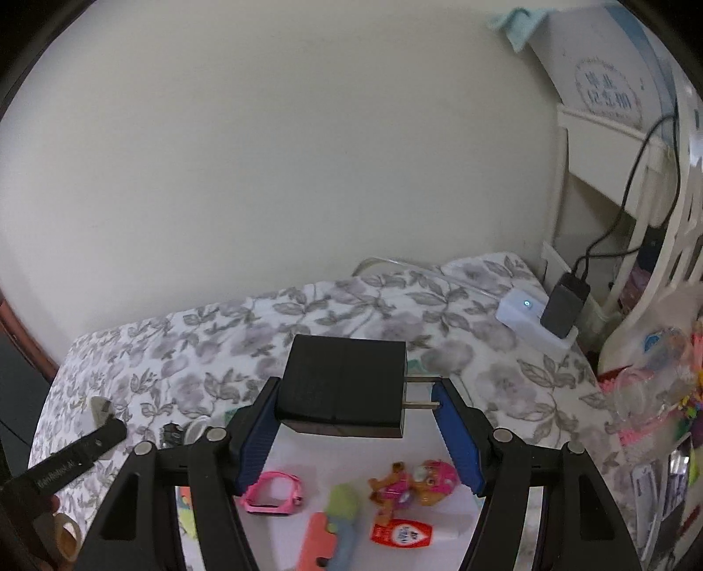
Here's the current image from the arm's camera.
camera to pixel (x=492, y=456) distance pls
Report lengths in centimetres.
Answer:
6.6 cm
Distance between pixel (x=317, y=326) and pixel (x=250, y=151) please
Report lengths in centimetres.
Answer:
28.1 cm
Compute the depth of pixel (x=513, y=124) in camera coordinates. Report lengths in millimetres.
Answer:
296 mm
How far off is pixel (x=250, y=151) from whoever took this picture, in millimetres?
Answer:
326 mm
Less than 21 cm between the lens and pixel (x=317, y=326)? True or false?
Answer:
false
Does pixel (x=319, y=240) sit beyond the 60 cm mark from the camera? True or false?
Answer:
false
